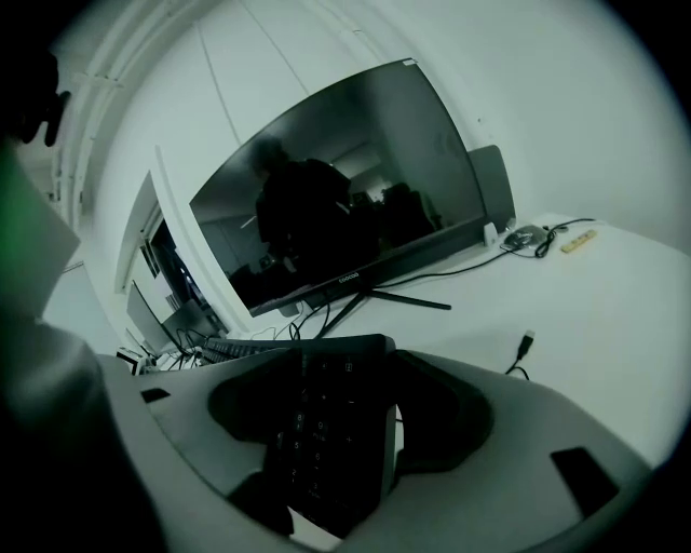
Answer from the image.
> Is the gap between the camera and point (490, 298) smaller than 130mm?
No
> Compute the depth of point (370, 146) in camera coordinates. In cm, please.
I'd estimate 24.8cm.
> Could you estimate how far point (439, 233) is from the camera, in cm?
Approximately 28.6cm.
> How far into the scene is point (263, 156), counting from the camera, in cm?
Around 27.2cm.
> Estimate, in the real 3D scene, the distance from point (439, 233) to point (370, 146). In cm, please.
I'd say 20.5cm.
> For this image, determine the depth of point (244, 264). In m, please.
Point (244, 264) sits about 0.365m away.
